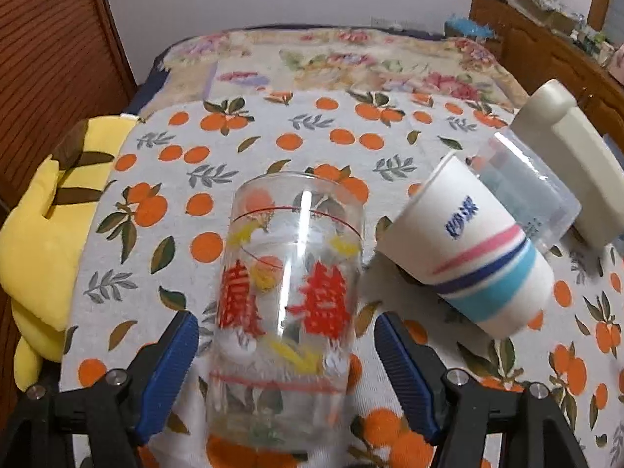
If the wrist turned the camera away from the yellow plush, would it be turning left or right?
right

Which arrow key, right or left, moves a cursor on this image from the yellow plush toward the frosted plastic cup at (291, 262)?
right

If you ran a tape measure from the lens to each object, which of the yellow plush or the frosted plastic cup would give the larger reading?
the yellow plush

